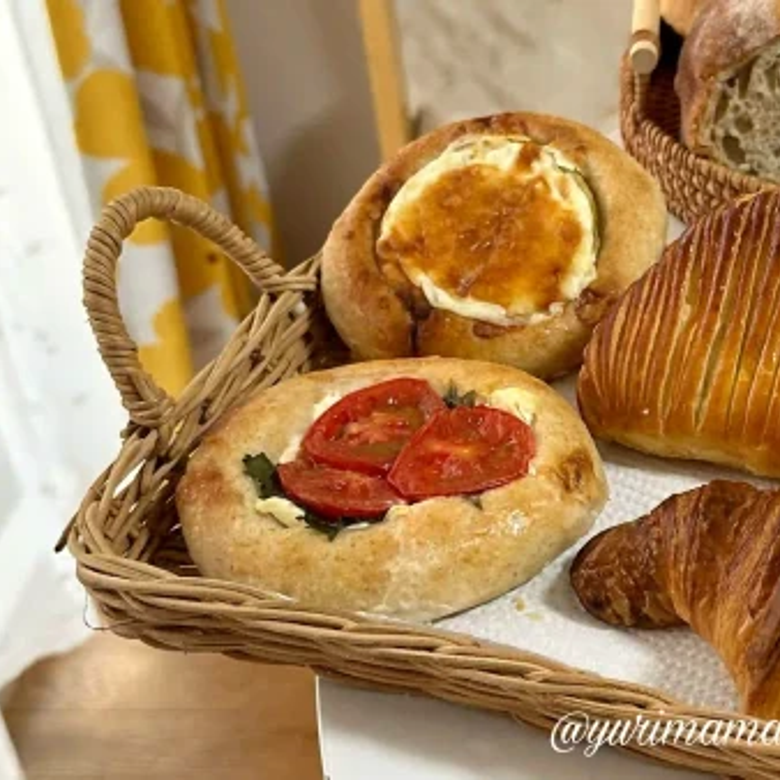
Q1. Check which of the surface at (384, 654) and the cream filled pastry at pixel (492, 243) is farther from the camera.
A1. The cream filled pastry at pixel (492, 243) is the farther one.

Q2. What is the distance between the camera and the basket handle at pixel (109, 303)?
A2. Roughly 0.501 m.

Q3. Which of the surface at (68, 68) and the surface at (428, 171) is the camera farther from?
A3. That's the surface at (68, 68).

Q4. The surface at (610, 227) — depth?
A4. 0.582 m.

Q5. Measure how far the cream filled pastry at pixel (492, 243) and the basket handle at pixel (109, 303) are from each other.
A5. About 0.117 m, straight-line.

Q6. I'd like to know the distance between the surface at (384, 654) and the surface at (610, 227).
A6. Straight line: 0.181 m.

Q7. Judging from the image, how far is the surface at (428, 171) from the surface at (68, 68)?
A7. Just about 0.239 m.

